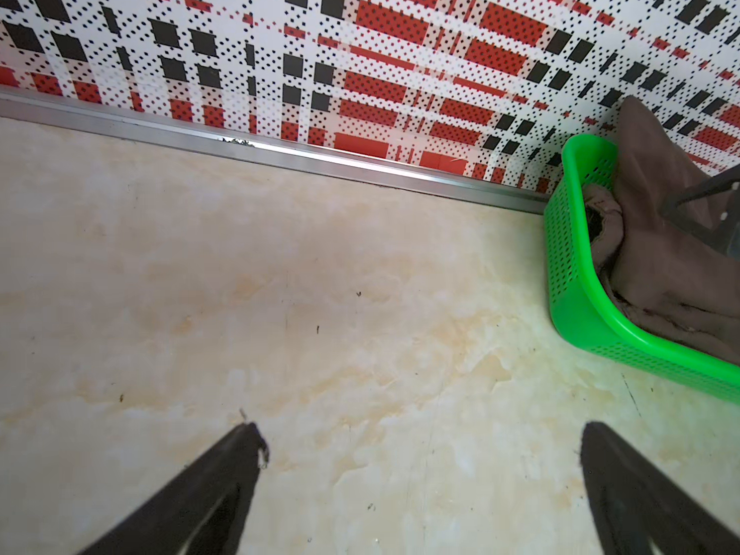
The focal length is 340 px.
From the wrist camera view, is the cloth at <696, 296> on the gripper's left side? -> no
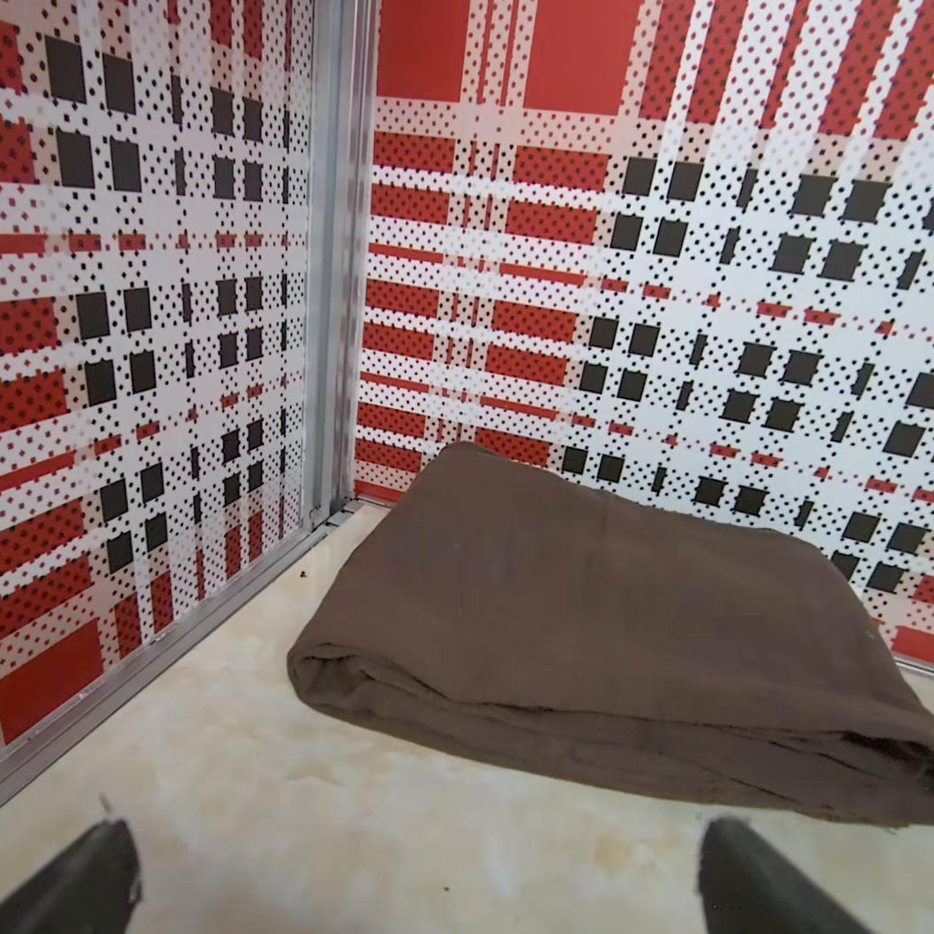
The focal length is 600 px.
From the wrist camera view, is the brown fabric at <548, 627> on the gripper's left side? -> no
